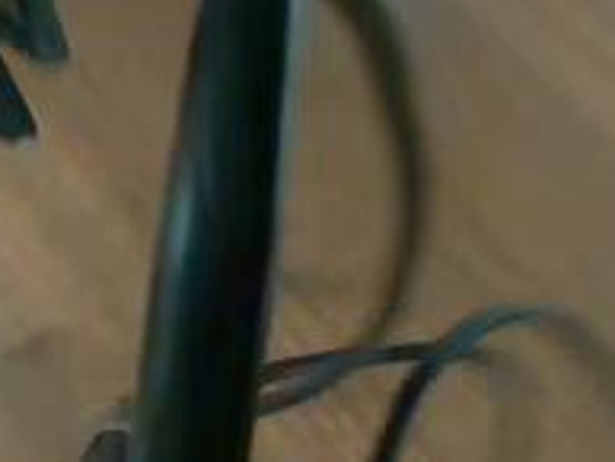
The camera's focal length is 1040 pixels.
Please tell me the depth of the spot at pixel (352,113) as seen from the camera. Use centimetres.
67.4
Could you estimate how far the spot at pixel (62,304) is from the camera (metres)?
0.605
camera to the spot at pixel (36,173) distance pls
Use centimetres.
63.5
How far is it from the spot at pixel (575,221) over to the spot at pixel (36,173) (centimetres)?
33.3
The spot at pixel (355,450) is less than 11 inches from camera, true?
Nope.
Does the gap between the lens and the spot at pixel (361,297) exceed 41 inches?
Nope.
